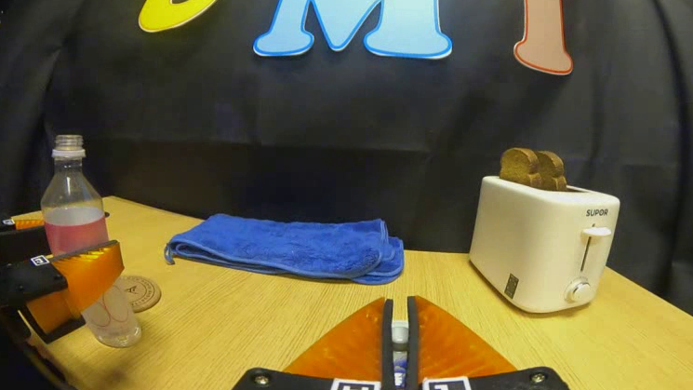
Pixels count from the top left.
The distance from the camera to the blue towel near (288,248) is 40.6 centimeters.
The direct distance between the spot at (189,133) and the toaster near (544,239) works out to 59.2 centimeters.
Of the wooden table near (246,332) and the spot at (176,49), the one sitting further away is the spot at (176,49).
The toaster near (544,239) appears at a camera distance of 24.5 centimeters.
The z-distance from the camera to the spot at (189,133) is 50.2 centimeters.
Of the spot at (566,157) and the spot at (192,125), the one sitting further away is the spot at (192,125).
